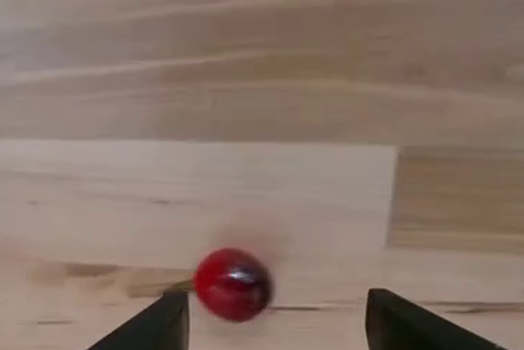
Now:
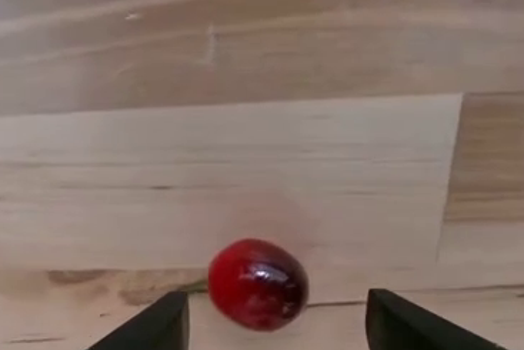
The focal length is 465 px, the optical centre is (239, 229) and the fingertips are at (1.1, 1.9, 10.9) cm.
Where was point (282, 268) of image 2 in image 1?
[254, 274]
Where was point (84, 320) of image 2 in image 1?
[92, 308]
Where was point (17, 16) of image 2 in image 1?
[73, 66]
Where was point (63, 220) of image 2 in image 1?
[84, 223]
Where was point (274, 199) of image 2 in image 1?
[252, 218]
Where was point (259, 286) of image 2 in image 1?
[236, 287]
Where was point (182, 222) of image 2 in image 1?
[176, 230]
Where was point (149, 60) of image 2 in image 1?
[163, 106]
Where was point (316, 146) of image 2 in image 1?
[285, 178]
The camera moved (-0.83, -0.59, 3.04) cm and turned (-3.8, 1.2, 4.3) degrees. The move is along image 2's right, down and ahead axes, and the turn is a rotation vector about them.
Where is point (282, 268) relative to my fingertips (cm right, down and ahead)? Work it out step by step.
Match in image 1: (254, 274)
Lens distortion: small
With the camera's turn undone = (254, 274) rotated by (3.8, -1.2, -4.3) degrees = (246, 242)
Shift in x = 246 - 282 = -36 px
Pixels from centre = 246 - 239 = 7 px
Depth = (focal length · move right - pixels from centre · move ahead) / shift = (465 · (-0.83) - 7 · 3.04) / (-36) = (-385.95 - 21.28) / (-36) = -407.23 / (-36) = 11.3 cm
Right of the camera = (x - centre x) · depth / focal length = (282 - 239) · 11.3 / 465 = 1.0 cm
Down from the camera = (y - centre y) · depth / focal length = (268 - 229) · 11.3 / 465 = 0.9 cm
From the fingertips = (right, down, depth) - fingertips = (1.0, 0.9, 11.3) - (1.1, 1.9, 10.9) = (-0.1, -1.0, 0.4) cm
Is that point where the fingertips would close? maybe
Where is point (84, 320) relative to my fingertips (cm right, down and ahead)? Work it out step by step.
Match in image 1: (92, 308)
Lens distortion: small
With the camera's turn undone = (92, 308) rotated by (3.8, -1.2, -4.3) degrees = (88, 288)
Shift in y = 288 - 320 = -32 px
Pixels from centre = 288 - 229 = 59 px
Depth = (focal length · move down - pixels from centre · move ahead) / shift = (465 · (-0.59) - 59 · 3.04) / (-32) = (-274.35 - 179.36) / (-32) = -453.71 / (-32) = 14.2 cm
Right of the camera = (x - centre x) · depth / focal length = (84 - 239) · 14.2 / 465 = -4.7 cm
Down from the camera = (y - centre y) · depth / focal length = (320 - 229) · 14.2 / 465 = 2.8 cm
From the fingertips = (right, down, depth) - fingertips = (-4.7, 2.8, 14.2) - (1.1, 1.9, 10.9) = (-5.8, 0.9, 3.3) cm
Is that point where the fingertips would close? no
